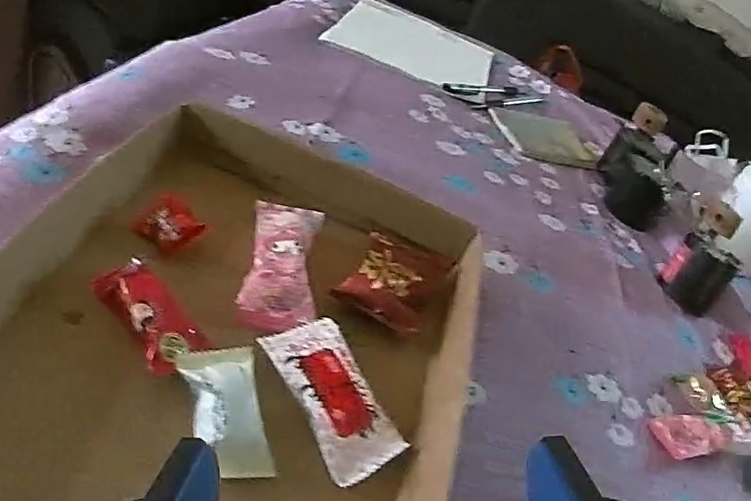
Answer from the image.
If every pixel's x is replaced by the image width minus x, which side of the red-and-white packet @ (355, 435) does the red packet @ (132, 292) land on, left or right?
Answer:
right
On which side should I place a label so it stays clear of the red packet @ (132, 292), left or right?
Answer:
right
